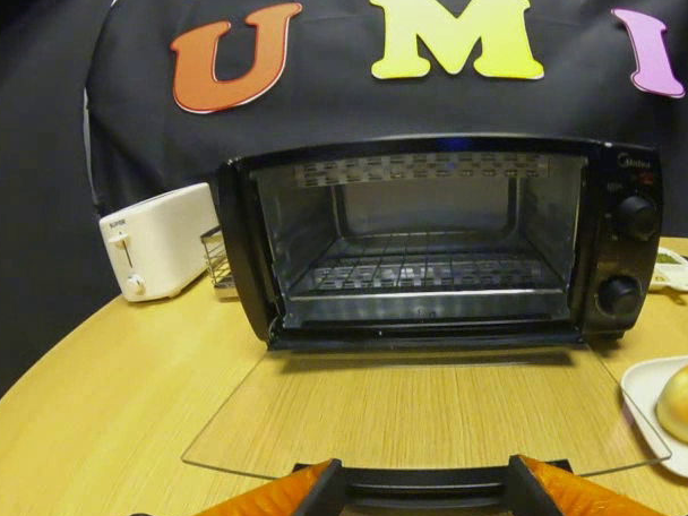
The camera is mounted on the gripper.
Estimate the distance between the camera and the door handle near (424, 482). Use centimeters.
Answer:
12.2 cm
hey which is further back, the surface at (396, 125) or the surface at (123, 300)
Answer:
The surface at (396, 125)
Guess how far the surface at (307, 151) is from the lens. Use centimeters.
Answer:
23.0 cm
